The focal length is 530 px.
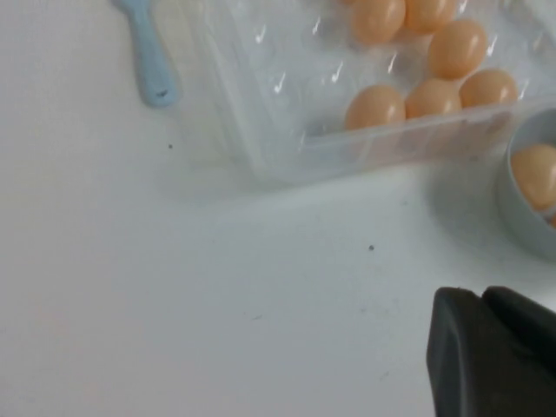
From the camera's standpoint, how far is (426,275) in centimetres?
36.5

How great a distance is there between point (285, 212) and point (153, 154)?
108 mm

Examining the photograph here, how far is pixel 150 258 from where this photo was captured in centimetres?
35.6

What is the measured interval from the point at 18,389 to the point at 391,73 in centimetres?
35.6

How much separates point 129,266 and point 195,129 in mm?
120

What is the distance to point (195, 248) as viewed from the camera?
36.2 cm

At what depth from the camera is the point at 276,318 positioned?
13.53 inches

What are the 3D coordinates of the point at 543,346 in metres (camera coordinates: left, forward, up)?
(-0.044, 0.089, -0.022)

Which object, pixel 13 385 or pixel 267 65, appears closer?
pixel 13 385

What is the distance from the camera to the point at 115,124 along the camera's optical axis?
0.404 m

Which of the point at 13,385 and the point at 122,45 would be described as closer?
the point at 13,385

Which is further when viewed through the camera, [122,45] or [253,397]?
[122,45]

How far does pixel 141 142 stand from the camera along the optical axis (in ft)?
1.310

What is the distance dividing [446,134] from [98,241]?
0.256 metres

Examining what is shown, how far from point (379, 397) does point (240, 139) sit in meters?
0.210

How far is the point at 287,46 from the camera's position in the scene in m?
0.450

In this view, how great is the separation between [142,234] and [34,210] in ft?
0.248

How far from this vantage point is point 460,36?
16.26 inches

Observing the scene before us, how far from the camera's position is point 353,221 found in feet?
1.254

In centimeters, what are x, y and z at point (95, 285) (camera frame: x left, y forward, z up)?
(11.9, 34.4, -4.6)

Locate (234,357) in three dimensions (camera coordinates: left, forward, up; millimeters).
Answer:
(28, 330, -90)
